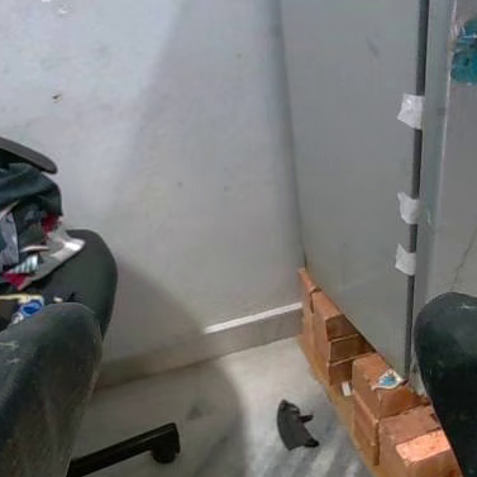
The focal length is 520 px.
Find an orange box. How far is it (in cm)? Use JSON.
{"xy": [385, 404], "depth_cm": 84.9}
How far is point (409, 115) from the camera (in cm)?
57.4
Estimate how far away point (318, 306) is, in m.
1.046
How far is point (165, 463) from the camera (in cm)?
100.9
